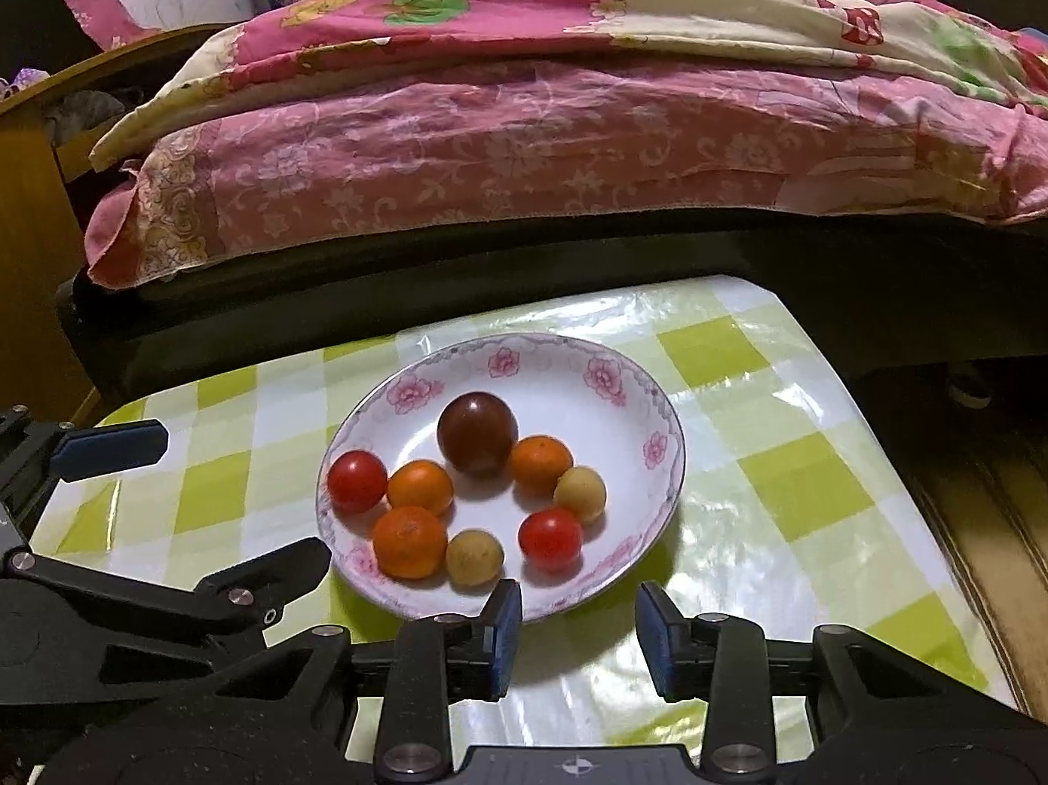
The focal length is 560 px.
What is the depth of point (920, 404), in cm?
70.2
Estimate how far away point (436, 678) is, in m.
0.079
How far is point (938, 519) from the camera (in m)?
0.577
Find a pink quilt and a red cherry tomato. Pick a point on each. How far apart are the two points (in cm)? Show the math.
Pink quilt: at (486, 140), depth ≈ 31.9 cm
Red cherry tomato: at (356, 480), depth ≈ 25.2 cm
Difference across the image ≈ 22.3 cm
Depth difference = 31.9 - 25.2 = 6.7 cm
Distance = sqrt(difference across the image^2 + depth difference^2) = sqrt(22.3^2 + 6.7^2) = 23.3 cm
